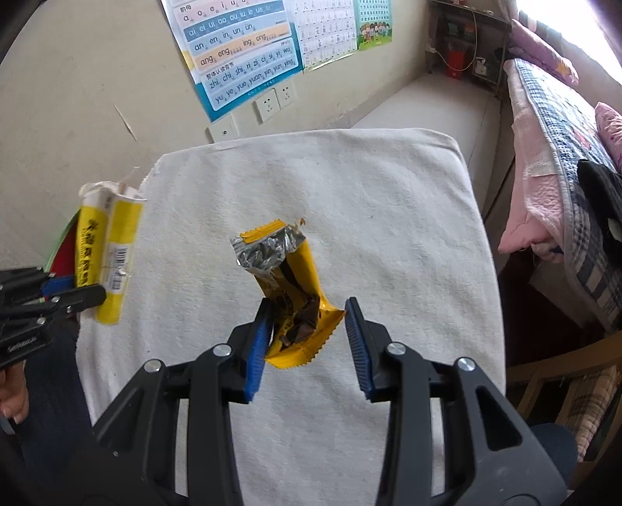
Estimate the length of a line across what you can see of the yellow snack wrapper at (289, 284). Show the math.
Physical size: about 7.4 cm
Endpoints: (271, 221), (312, 360)
Apparent size = sqrt((312 - 271)^2 + (360 - 221)^2) = 145 px
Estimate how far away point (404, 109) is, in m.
1.141
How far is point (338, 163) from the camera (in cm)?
29.9
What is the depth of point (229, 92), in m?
0.541
